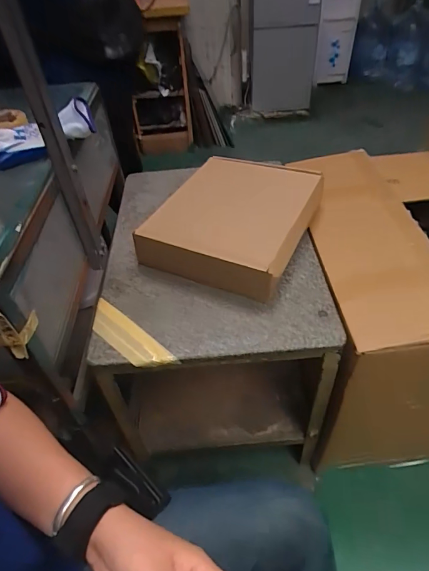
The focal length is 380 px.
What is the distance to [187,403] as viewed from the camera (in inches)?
41.52

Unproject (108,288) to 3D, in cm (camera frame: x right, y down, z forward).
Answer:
(-19.8, 0.5, 71.6)

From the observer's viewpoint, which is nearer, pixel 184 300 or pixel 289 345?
pixel 289 345

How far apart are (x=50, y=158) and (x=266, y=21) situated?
212.1cm

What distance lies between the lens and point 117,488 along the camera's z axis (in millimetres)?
347

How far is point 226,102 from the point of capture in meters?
2.333

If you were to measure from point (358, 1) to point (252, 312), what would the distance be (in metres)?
2.262

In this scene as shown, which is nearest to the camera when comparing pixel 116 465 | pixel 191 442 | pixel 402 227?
pixel 116 465

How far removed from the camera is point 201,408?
1045 millimetres

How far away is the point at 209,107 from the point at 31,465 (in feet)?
6.534

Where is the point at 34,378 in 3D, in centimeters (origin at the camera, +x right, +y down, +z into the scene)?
(-23.4, 12.1, 49.8)

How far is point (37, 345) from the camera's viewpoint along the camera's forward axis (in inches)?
19.01

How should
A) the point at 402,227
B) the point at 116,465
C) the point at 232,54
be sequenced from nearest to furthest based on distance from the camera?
1. the point at 116,465
2. the point at 402,227
3. the point at 232,54

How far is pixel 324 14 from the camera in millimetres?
2200

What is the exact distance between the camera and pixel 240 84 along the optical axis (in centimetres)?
227.3

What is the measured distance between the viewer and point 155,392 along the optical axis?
1.059m

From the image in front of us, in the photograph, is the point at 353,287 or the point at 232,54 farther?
the point at 232,54

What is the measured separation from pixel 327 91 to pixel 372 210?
2.032 meters

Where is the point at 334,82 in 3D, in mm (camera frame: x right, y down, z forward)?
(791, -1334, 2524)

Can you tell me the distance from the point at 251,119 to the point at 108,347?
78.85 inches

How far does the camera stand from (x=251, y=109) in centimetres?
231.1

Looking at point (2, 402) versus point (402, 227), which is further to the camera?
point (402, 227)

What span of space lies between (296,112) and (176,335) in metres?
2.024
